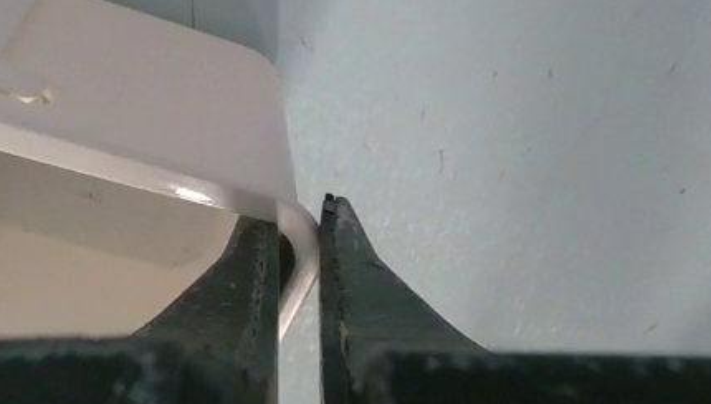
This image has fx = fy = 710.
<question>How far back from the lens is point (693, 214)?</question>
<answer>Approx. 215 millimetres</answer>
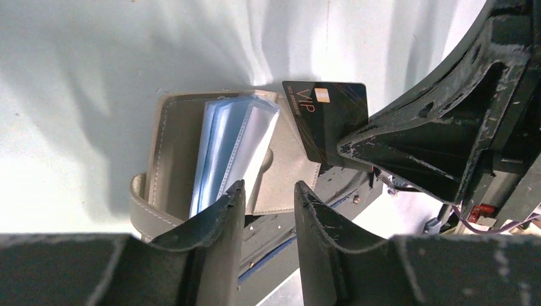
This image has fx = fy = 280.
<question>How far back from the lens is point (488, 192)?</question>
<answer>Approx. 124 millimetres</answer>
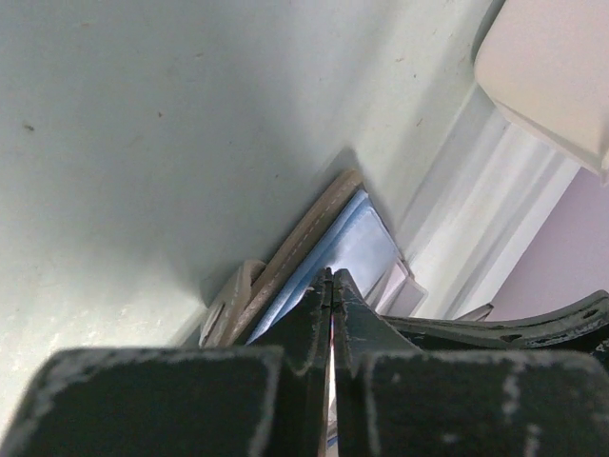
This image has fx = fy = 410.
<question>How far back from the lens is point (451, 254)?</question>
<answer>Approx. 305 millimetres</answer>
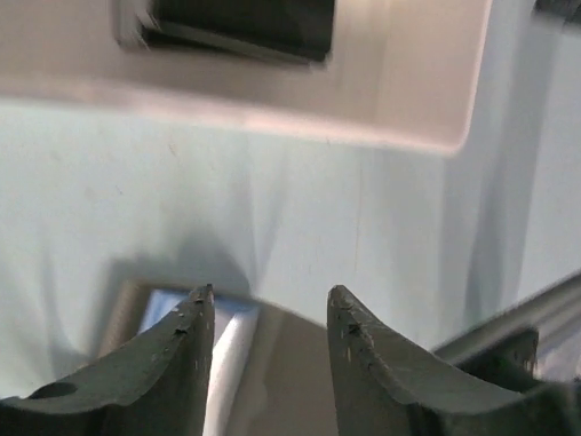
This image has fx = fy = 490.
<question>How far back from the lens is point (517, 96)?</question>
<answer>Approx. 418 millimetres</answer>
